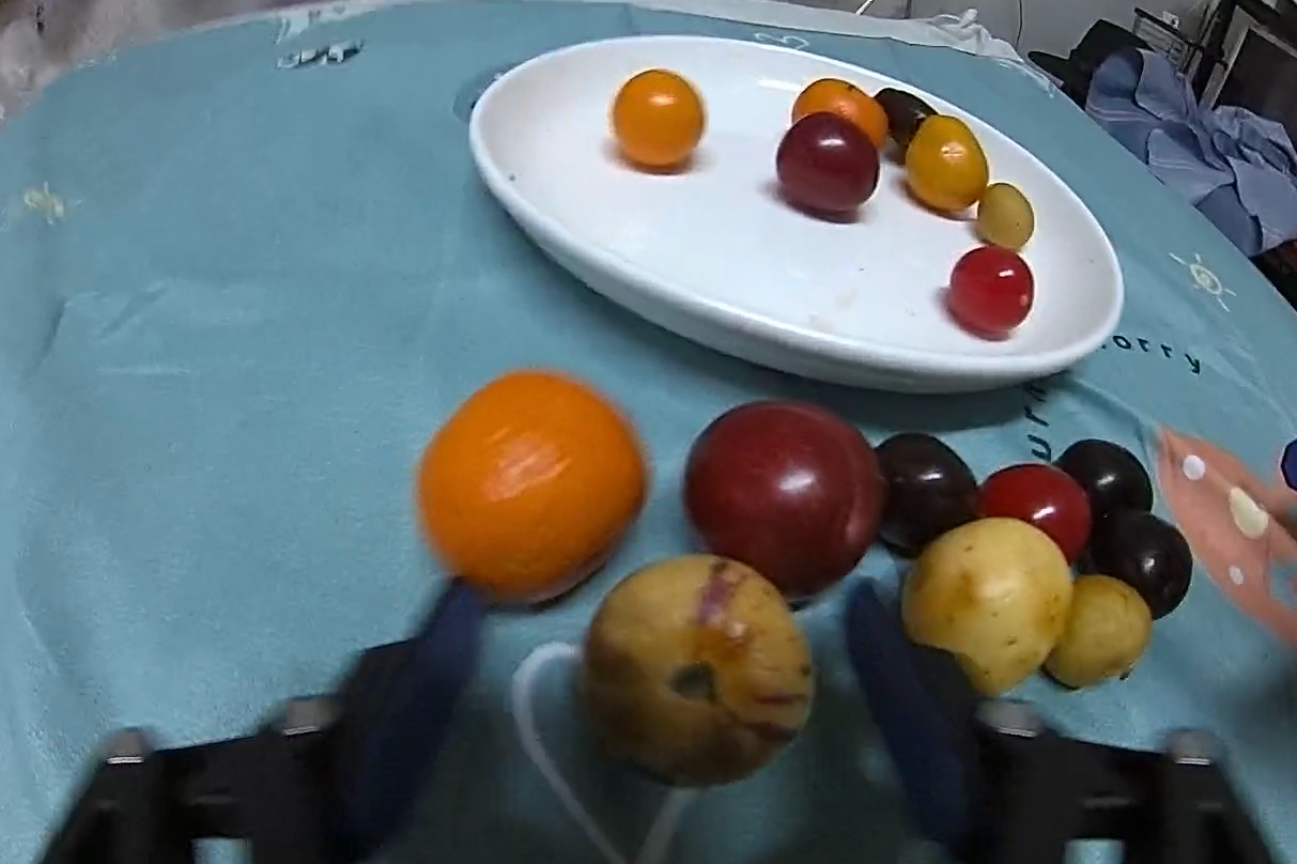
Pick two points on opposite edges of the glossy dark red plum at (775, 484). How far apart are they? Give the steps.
Real size ~ 4.0 cm
Opposite edges: (698, 439), (873, 542)
Size in the image = sqrt((873 - 698)**2 + (542 - 439)**2) = 203 px
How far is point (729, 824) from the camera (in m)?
0.103
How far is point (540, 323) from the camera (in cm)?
18.4
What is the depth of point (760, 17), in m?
0.462
